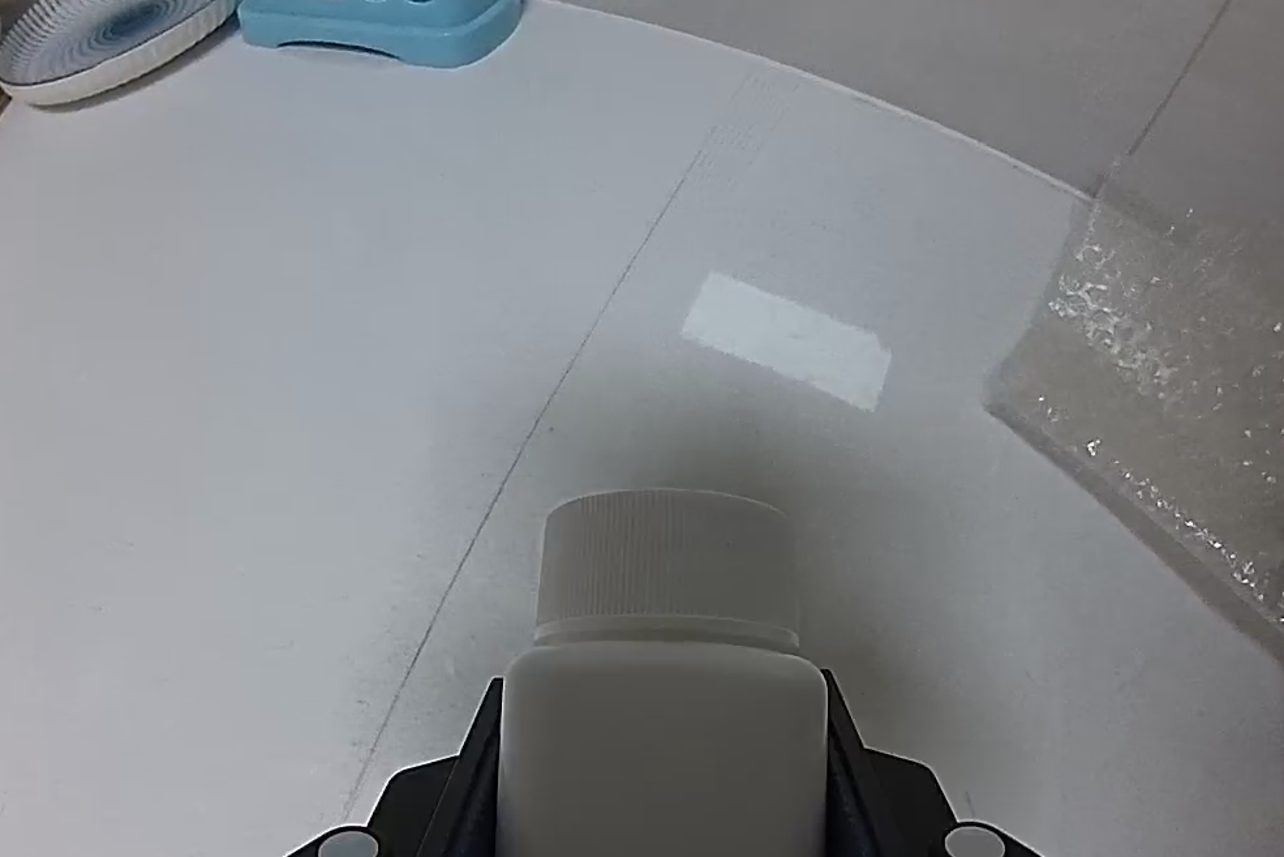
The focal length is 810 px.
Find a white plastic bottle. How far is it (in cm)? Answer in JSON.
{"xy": [660, 804], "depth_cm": 9.2}
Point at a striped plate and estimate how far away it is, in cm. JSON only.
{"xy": [123, 12], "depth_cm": 35.0}
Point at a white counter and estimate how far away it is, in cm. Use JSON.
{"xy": [141, 465], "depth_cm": 24.8}
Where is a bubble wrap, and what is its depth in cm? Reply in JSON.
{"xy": [1210, 398], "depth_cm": 31.0}
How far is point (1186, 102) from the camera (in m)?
0.281
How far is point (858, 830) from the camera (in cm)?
8.4
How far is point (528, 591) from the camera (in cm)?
24.5
